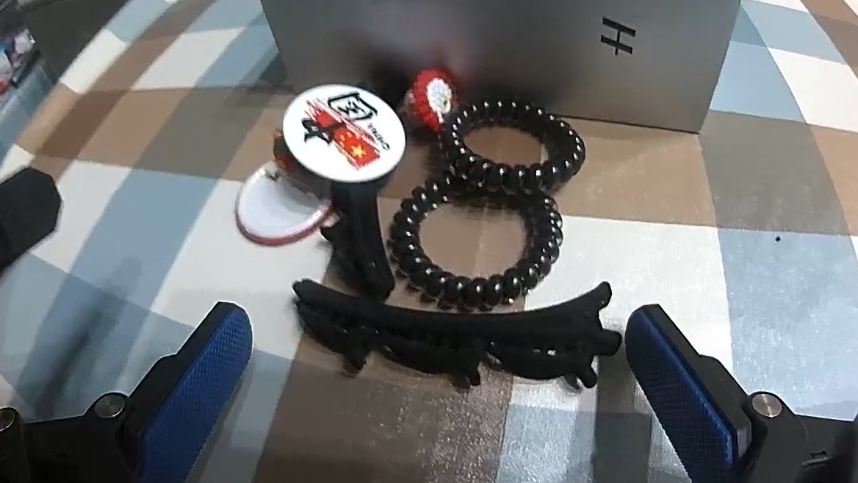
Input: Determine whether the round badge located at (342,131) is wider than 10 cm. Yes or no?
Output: no
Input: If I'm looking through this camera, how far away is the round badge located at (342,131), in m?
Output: about 0.149 m
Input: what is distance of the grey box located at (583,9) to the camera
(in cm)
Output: about 13.7 cm
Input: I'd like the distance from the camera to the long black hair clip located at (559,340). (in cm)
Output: about 11.0 cm
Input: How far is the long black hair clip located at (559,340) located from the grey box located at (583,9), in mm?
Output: about 102 mm
